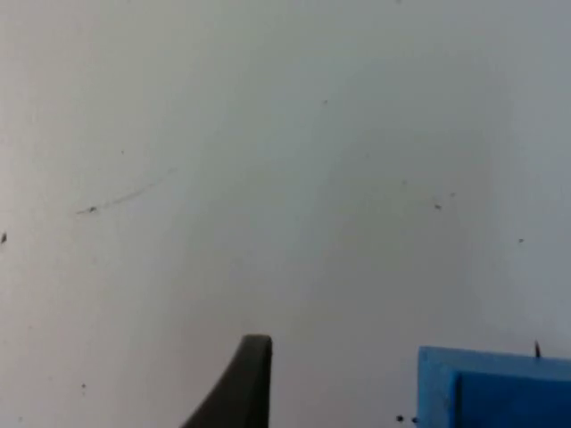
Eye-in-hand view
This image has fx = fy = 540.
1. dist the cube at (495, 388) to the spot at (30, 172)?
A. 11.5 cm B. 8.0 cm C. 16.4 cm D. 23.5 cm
C
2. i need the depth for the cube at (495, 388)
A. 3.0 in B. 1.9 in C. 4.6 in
C
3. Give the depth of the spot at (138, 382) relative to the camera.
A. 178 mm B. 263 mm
A
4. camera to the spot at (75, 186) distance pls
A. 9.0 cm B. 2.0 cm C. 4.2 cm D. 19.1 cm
D
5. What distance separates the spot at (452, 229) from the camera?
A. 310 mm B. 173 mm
B
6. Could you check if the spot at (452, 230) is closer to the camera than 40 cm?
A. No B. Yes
B
